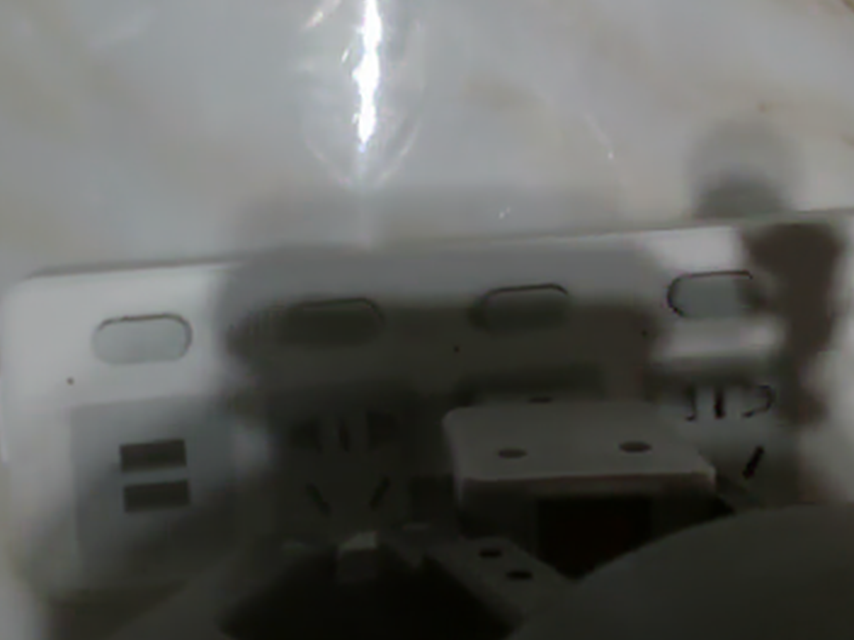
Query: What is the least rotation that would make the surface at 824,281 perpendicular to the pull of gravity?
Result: 2 degrees
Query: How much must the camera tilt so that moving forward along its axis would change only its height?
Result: 9 degrees
